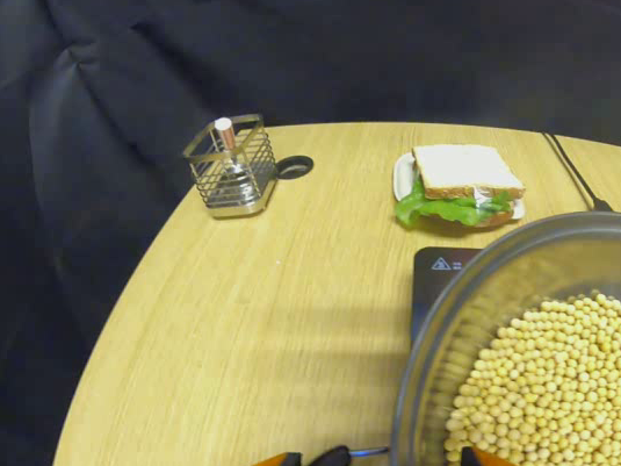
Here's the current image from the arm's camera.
how far away is the spot at x=311, y=296 from the camera in this shot
31.2 cm
Between the spot at x=293, y=366 and the spot at x=576, y=106, what's closest to the camera?
the spot at x=293, y=366
What distance separates the spot at x=196, y=464 from the camera?
21.2 cm
